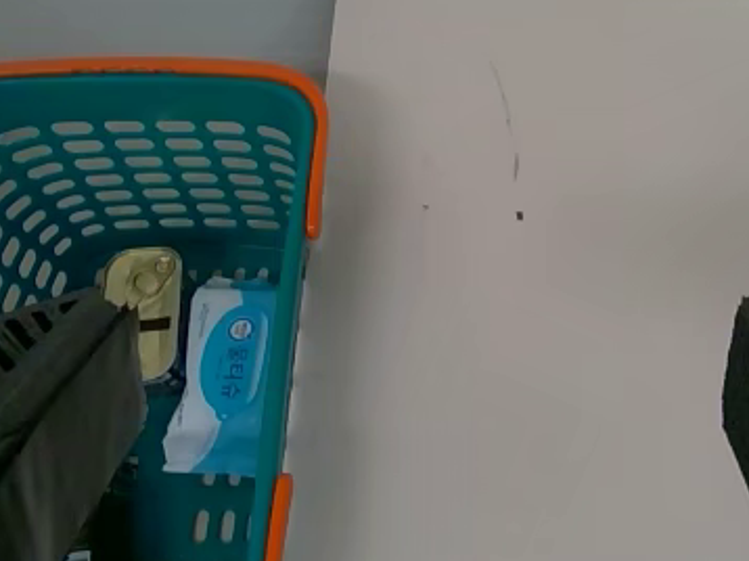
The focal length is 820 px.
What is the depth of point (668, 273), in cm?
48.9
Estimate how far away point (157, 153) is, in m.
0.56
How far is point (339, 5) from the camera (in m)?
0.58
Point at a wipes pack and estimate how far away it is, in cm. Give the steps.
Position in the image: (212, 432)
Opposite edges: (208, 471), (229, 282)
Apparent size = √((229 − 208)² + (471 − 282)²) = 190 px
Physical size ≈ 13.1 cm
Depth = focal length × physical size ÷ apparent size = 820 × 13.1 ÷ 190 = 56.5 cm
